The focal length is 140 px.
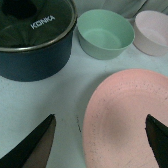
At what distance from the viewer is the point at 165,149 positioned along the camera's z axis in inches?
3.08

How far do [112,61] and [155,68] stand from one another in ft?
0.319

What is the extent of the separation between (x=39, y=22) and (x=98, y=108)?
147 mm

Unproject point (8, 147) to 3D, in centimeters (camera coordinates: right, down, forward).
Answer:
(-10.3, 8.7, 18.9)

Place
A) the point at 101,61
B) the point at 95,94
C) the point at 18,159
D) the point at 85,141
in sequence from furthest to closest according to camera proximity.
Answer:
the point at 101,61 → the point at 95,94 → the point at 85,141 → the point at 18,159

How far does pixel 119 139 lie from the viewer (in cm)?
21.0

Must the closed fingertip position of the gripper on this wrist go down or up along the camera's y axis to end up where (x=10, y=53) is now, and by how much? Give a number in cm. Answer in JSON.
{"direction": "up", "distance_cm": 6.0}

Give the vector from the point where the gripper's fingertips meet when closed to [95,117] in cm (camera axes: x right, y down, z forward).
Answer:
(0.7, 2.6, 10.3)

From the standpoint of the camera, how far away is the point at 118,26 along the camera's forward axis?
0.315 metres

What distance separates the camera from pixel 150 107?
246 mm

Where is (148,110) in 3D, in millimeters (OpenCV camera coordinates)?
(113, 46, 243)

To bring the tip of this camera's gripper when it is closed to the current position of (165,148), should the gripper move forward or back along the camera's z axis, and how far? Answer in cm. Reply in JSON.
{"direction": "back", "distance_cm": 2.3}

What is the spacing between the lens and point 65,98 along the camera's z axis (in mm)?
239

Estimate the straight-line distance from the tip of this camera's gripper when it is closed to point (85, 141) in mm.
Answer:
95

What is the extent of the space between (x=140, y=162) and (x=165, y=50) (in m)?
0.233

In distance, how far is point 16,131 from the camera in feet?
0.658

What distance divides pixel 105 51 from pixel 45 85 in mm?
125

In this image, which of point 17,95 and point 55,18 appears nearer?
point 55,18

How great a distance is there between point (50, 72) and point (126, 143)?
168mm

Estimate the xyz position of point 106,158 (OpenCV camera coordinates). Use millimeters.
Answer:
(32, 104, 191)

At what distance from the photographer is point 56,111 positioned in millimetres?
224

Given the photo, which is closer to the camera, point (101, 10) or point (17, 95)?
point (17, 95)

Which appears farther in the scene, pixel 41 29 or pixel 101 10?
pixel 101 10

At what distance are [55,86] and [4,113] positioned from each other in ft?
0.292

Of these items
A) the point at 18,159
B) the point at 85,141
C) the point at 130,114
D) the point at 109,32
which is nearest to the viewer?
the point at 18,159

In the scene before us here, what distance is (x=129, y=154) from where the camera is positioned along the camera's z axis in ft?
0.658

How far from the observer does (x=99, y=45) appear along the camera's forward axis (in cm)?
31.0
